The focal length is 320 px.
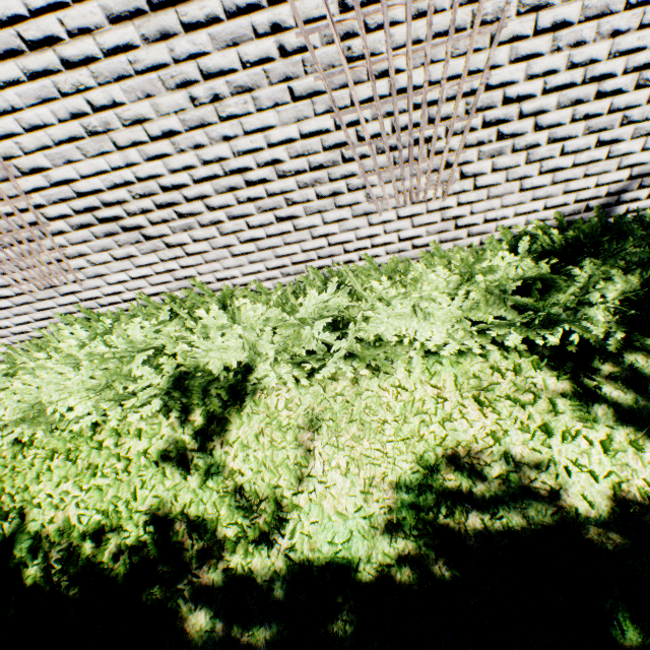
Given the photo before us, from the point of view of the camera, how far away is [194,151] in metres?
2.34

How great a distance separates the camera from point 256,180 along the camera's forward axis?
2.52m

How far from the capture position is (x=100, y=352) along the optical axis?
3.02m

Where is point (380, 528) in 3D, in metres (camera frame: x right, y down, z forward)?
(0.47, 1.75, 2.79)

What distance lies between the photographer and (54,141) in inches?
88.1

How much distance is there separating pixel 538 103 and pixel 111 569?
17.3 ft

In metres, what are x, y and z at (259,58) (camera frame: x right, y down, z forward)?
(-0.40, -1.63, 1.99)

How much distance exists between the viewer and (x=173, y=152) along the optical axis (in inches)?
92.1

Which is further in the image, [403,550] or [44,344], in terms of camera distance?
[44,344]

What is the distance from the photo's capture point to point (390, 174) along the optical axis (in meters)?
2.53

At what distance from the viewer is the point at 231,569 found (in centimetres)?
285

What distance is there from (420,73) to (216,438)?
11.2 feet

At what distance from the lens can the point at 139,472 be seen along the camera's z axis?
312 cm

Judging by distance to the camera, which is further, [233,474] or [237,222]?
[233,474]

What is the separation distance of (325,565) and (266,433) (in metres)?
1.21

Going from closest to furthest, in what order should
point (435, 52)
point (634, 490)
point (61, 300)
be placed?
point (435, 52) → point (634, 490) → point (61, 300)

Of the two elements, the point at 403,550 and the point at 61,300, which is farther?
the point at 61,300

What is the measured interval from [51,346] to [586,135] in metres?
5.08

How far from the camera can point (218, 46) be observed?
6.34 feet

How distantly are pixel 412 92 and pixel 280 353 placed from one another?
2.19 metres

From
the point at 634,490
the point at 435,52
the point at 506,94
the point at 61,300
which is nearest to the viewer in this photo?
the point at 435,52

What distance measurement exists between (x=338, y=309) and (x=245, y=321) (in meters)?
0.81

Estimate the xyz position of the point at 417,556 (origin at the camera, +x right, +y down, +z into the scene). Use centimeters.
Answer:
(76, 190, 267)
